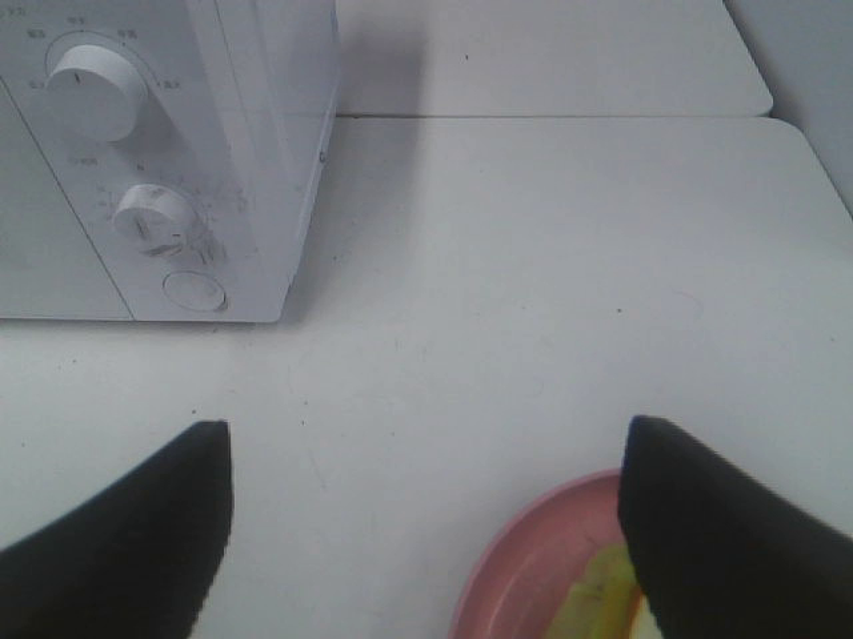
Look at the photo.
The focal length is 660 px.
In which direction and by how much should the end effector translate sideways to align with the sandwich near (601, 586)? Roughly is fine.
Around 0.08 m right.
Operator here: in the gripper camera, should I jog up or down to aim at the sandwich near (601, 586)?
Down from the camera's view.
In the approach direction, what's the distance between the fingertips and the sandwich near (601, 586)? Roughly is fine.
Something like 0.13 m.
